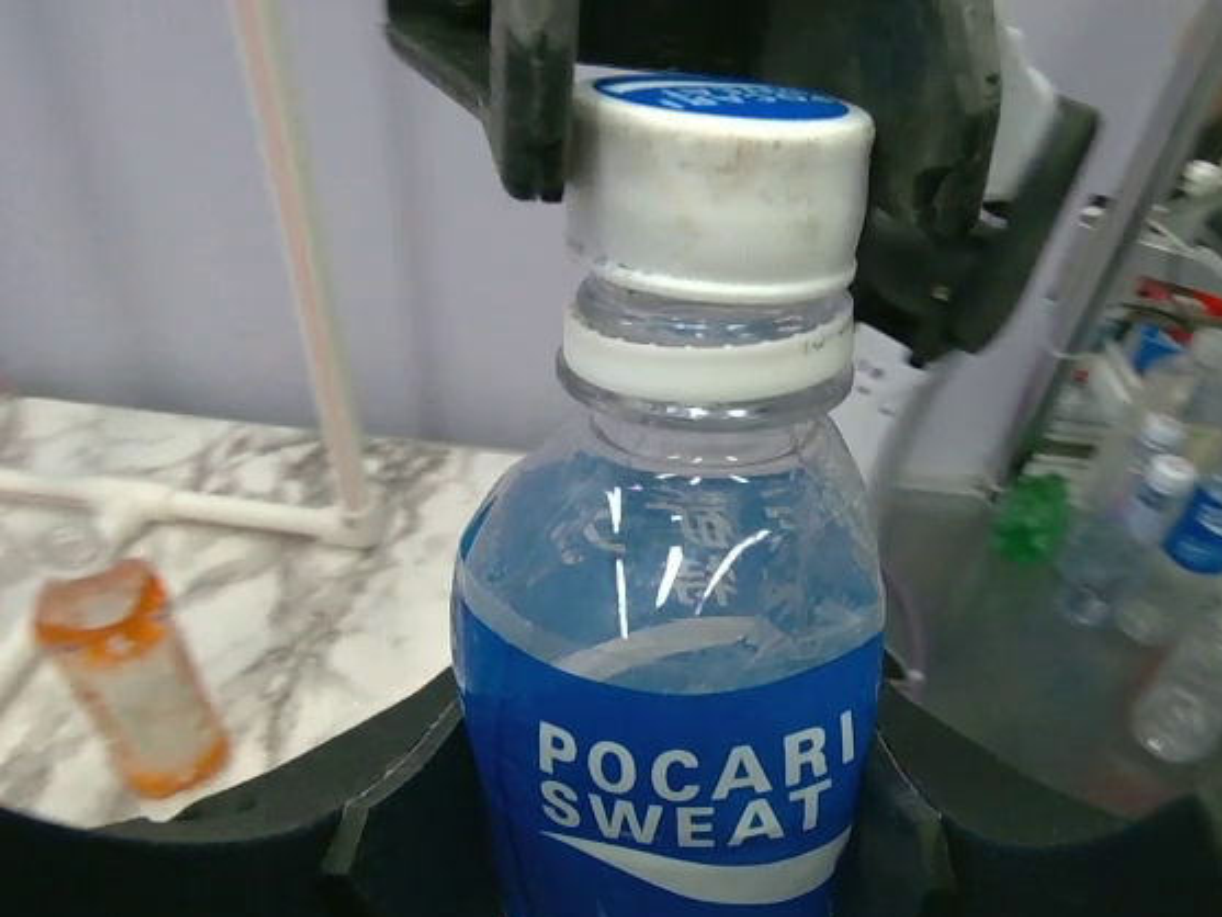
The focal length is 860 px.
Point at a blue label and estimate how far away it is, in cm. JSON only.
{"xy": [670, 828], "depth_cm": 9.2}
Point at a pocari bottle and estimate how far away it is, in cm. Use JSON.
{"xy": [670, 582], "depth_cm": 8.7}
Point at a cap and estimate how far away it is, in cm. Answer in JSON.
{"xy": [714, 187], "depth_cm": 7.8}
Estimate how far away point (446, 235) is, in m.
0.77
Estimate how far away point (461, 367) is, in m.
0.87
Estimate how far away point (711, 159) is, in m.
0.08
